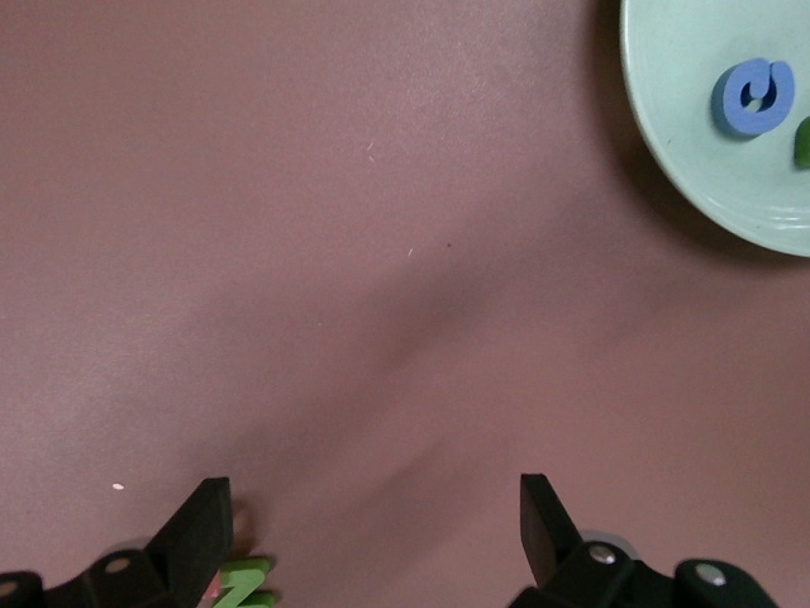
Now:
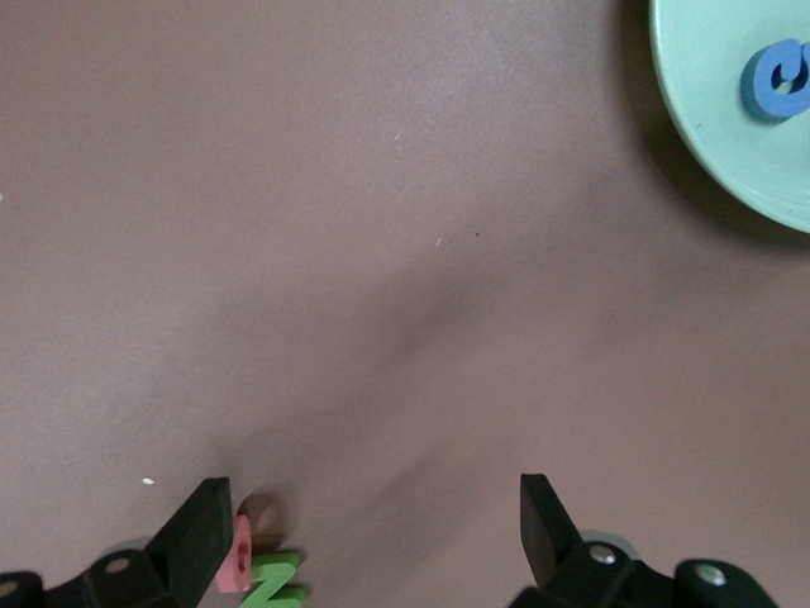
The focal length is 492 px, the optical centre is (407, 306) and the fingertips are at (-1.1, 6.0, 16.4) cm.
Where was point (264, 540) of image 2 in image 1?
[235, 546]
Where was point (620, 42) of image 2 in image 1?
[592, 56]
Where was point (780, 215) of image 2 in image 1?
[745, 233]
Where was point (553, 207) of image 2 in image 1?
[525, 219]
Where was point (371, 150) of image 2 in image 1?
[343, 159]
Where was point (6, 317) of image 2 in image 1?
out of view
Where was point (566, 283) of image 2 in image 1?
[538, 294]
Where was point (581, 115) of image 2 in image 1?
[554, 129]
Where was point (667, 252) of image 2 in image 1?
[639, 265]
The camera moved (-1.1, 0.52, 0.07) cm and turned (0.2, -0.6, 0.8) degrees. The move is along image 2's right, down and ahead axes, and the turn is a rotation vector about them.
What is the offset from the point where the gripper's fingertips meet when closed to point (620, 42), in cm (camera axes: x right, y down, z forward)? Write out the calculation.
Same point in image 1: (592, 56)
Lens distortion: small
With the camera's turn undone = (592, 56) rotated by (-0.2, 0.6, -0.8) degrees = (594, 55)
Parallax in x = 594 − 620 = -26 px
Pixels from centre = 594 − 407 = 187 px
Depth = (focal length × move right − pixels from centre × move ahead) ÷ parallax = (492 × (-1.1) − 187 × 0.07) ÷ (-26) = (-541.2 − 13.09) ÷ (-26) = -554.29 ÷ (-26) = 21.3 cm
Right of the camera ≈ 9.3 cm
Down from the camera ≈ -11.6 cm
Offset = (right, down, depth) − fingertips = (9.3, -11.6, 21.3) − (-1.1, 6.0, 16.4) = (10.4, -17.6, 4.9) cm
If I closed now, would that point be between the fingertips? no
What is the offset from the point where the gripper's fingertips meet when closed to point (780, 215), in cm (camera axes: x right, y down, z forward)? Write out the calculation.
Same point in image 1: (745, 233)
Lens distortion: small
With the camera's turn undone = (745, 233) rotated by (-0.2, 0.6, -0.8) degrees = (751, 229)
Parallax in x = 751 − 780 = -29 px
Pixels from centre = 751 − 407 = 344 px
Depth = (focal length × move right − pixels from centre × move ahead) ÷ parallax = (492 × (-1.1) − 344 × 0.07) ÷ (-29) = (-541.2 − 24.08) ÷ (-29) = -565.28 ÷ (-29) = 19.5 cm
Right of the camera ≈ 15.0 cm
Down from the camera ≈ -3.6 cm
Offset = (right, down, depth) − fingertips = (15.0, -3.6, 19.5) − (-1.1, 6.0, 16.4) = (16.1, -9.6, 3.1) cm
If I closed now, would that point be between the fingertips? no
